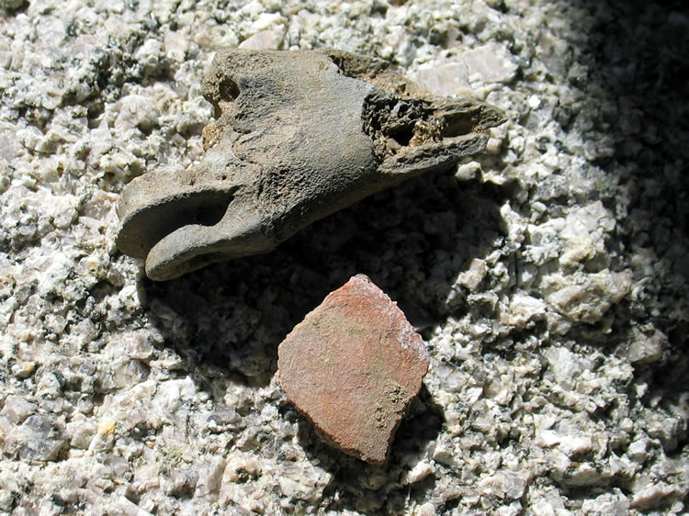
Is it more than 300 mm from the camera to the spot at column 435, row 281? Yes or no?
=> no
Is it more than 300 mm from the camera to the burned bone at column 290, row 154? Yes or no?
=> no
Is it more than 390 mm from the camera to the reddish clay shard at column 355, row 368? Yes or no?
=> no
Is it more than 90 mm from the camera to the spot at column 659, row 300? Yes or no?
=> yes
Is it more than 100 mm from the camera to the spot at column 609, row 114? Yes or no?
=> yes
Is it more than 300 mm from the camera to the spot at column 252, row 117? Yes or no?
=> no
